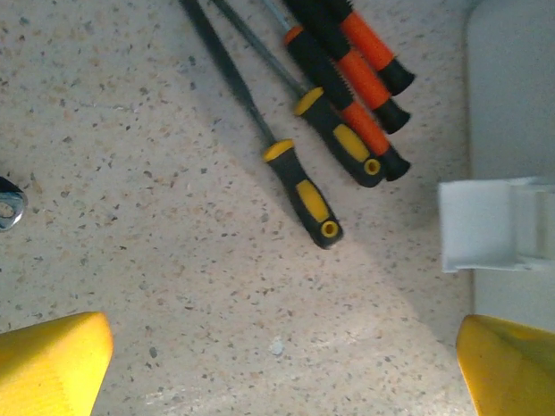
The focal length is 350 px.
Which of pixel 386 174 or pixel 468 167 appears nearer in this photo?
pixel 386 174

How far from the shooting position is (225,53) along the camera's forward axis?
0.542 feet

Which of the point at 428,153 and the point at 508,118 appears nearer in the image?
the point at 508,118

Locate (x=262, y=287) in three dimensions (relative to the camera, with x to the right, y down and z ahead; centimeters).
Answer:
(-0.8, 4.2, 18.3)

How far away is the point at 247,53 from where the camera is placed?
0.170 meters

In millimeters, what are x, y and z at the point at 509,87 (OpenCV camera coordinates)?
(122, -63, 180)

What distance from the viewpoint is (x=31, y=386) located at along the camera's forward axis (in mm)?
67

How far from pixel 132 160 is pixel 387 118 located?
0.131 meters

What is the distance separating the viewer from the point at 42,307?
15.3cm

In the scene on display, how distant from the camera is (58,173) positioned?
0.150 meters

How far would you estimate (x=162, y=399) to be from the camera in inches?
6.77

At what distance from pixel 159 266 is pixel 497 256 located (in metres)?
0.174

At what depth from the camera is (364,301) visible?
203 millimetres

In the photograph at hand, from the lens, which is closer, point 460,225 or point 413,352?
point 460,225

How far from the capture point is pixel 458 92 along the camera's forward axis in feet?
0.693

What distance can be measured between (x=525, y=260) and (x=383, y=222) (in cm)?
7.2

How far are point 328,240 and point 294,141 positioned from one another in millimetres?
54
